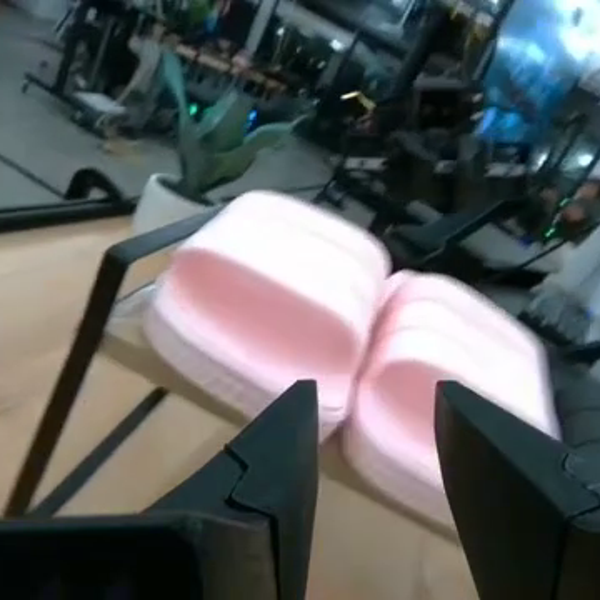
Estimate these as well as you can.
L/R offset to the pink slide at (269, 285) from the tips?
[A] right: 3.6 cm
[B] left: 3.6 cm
[B]
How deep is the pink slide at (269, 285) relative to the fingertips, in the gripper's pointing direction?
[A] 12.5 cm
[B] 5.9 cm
[A]
